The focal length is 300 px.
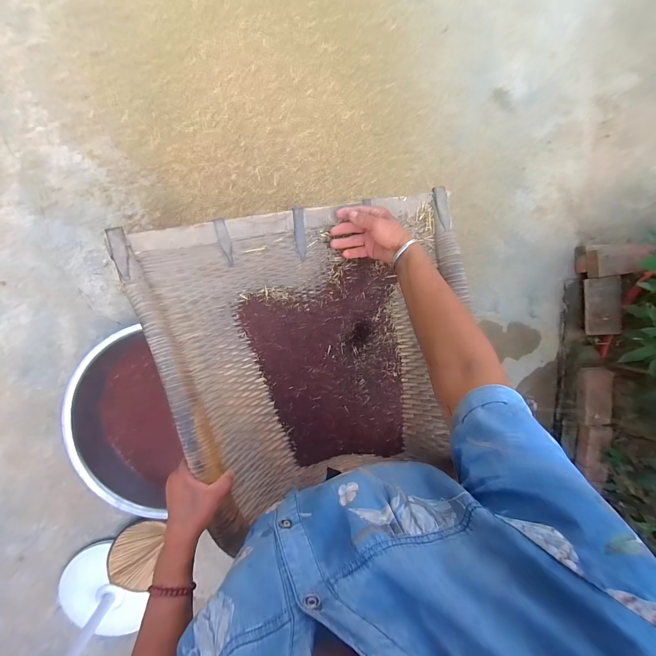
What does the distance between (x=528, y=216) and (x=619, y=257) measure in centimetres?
38.1

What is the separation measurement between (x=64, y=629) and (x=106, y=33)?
2.437 meters

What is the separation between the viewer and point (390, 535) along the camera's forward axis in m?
0.255

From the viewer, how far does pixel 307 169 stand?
1.187m

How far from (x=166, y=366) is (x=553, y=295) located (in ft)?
4.914

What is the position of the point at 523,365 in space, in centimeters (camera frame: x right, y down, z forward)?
(87.2, 16.8, 135.1)

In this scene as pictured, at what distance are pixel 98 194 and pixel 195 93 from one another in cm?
53.1

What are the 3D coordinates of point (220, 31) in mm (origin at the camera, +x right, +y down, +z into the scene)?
(-395, -1086, 1110)

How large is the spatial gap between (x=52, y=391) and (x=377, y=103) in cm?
174.9

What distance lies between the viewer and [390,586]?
0.732 ft

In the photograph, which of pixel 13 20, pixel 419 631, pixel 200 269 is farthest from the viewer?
pixel 13 20

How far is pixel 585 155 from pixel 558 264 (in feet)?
1.568

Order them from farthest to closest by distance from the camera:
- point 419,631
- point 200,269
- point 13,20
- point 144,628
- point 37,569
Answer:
point 37,569 → point 13,20 → point 200,269 → point 144,628 → point 419,631

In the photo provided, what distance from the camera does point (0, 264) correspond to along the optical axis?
1.130 meters

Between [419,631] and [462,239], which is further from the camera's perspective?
[462,239]

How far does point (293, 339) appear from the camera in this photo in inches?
21.96

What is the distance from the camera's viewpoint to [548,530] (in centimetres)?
20.1

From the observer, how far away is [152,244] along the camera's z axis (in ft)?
1.554

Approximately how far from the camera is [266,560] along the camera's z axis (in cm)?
26.9

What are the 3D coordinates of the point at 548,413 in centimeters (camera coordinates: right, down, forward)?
(98.5, 38.2, 135.5)

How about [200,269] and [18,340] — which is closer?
[200,269]

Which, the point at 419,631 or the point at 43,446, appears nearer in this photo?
the point at 419,631

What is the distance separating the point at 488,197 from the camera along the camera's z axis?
126.5cm
